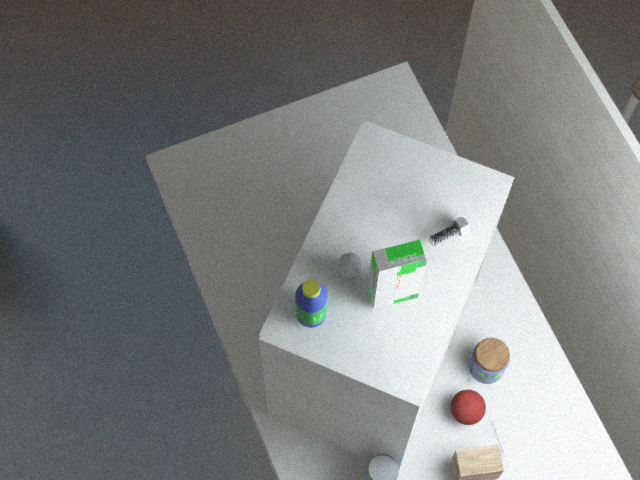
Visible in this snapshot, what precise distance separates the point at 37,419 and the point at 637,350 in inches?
71.50

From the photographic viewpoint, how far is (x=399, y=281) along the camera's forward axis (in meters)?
1.915

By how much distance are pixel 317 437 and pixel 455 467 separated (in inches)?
11.90

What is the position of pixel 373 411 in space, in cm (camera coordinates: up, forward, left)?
(-31.7, 207.8, -9.9)

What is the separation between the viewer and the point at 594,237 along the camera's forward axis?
2.564m

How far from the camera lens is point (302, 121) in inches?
108.48

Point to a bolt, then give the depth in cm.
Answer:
(452, 230), 204.6 cm

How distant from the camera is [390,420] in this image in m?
2.082

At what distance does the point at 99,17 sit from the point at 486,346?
221.3 centimetres

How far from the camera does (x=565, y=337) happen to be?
9.785ft

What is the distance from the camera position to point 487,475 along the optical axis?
2348 mm

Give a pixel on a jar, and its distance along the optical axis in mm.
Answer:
(489, 360), 2405 mm

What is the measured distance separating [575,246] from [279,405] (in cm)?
85.1

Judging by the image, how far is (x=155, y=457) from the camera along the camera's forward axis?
11.032 feet

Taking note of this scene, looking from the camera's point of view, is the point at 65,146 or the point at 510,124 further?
the point at 65,146

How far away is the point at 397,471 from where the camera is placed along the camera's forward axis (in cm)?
228.3

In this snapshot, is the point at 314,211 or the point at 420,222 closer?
the point at 420,222

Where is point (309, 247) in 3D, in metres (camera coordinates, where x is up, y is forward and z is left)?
(-0.014, 2.056, 0.019)
